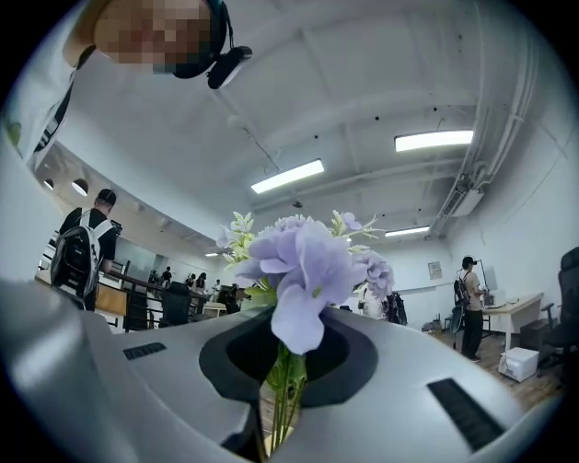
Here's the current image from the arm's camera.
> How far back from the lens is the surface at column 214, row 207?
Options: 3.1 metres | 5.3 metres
3.1 metres
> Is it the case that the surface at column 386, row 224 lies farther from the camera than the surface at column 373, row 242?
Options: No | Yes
No
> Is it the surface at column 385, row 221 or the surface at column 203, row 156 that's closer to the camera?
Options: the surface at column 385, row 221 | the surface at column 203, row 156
the surface at column 203, row 156
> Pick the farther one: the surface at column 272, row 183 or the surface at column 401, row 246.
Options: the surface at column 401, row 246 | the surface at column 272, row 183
the surface at column 401, row 246
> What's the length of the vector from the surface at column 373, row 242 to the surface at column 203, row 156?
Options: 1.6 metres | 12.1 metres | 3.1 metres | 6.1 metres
6.1 metres
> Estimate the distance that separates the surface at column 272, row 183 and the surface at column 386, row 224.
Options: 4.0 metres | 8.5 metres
4.0 metres
